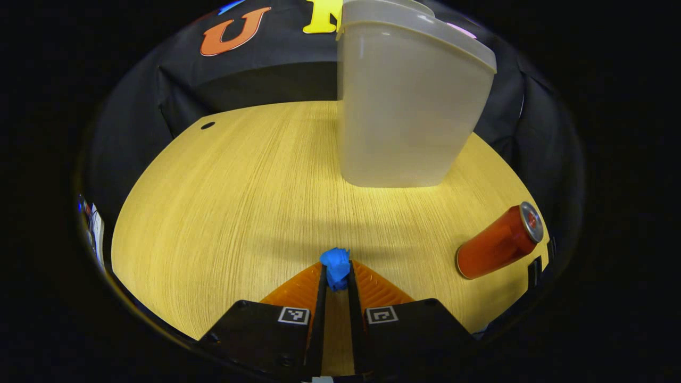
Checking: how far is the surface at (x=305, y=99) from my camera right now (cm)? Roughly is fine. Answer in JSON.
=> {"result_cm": 62}
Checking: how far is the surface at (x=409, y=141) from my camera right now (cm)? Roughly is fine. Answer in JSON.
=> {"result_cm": 17}
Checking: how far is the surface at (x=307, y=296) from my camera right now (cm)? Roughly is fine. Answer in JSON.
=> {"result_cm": 9}
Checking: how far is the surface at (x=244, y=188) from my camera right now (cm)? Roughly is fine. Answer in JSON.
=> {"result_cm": 22}
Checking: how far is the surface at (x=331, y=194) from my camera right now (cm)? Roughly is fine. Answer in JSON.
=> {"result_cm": 22}
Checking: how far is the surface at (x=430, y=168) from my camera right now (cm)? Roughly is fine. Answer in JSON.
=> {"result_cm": 21}
